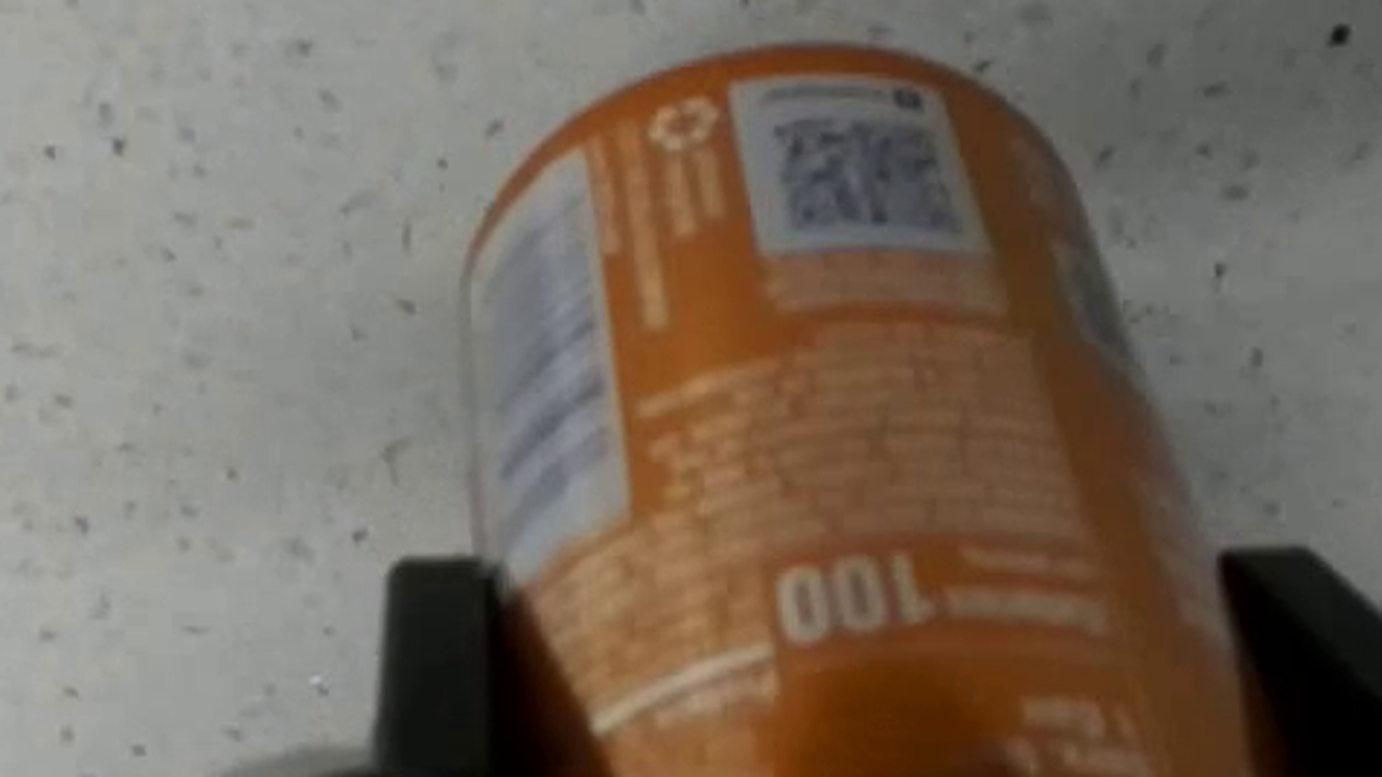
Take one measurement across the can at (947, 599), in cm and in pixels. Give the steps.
Real span ≈ 4.6 cm
Edge pixels: (533, 704), (1193, 537)
Span in the image = √((1193 − 533)² + (704 − 537)²) = 681 px
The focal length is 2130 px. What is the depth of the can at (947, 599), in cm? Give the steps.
Distance = focal length × real span / span in the image = 2130 × 4.6 / 681 = 14.4 cm
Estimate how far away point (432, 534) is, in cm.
29.8
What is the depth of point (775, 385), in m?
0.142
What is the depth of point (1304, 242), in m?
0.279
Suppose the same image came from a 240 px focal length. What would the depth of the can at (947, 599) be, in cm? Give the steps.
Distance = focal length × real span / span in the image = 240 × 4.6 / 681 = 1.6 cm
